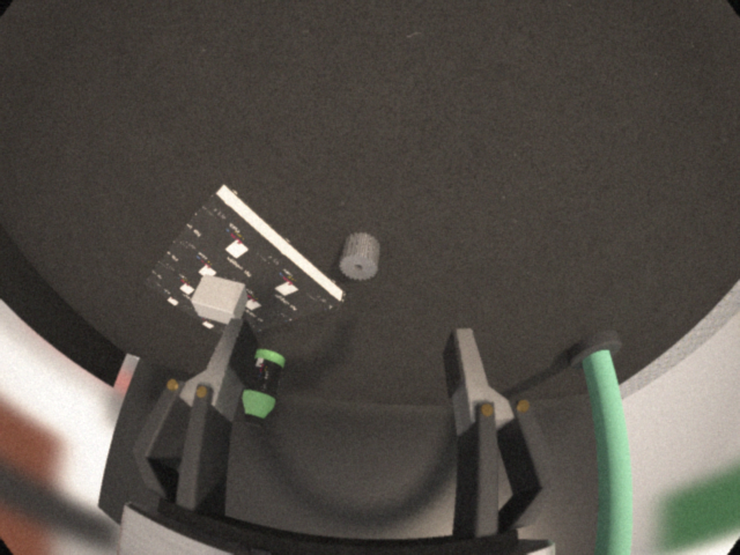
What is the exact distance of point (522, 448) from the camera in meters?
0.076

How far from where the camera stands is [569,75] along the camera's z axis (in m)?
0.098

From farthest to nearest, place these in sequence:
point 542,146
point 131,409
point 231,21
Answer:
point 131,409 → point 542,146 → point 231,21

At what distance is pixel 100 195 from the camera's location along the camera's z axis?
0.187 m

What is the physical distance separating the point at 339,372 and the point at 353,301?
0.214m

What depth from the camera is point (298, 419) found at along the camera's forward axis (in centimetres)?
64.4

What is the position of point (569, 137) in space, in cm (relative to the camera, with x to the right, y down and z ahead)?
(12.2, -8.6, 12.6)

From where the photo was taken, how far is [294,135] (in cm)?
15.1

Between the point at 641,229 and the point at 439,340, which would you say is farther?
the point at 439,340

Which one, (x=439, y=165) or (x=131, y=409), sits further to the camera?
(x=131, y=409)

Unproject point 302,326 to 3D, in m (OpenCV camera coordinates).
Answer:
(-0.082, 0.060, 0.331)

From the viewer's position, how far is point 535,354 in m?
0.344

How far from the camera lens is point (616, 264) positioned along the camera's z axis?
19.7 cm

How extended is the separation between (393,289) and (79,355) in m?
0.945

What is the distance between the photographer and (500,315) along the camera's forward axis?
27.4 centimetres

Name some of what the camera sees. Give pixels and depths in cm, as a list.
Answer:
- block [220, 298]: 23.1 cm
- gear [360, 253]: 19.4 cm
- bottle [263, 386]: 36.9 cm
- book [246, 260]: 22.2 cm

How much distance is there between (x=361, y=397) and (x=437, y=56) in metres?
0.570

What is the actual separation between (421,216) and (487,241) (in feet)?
0.185
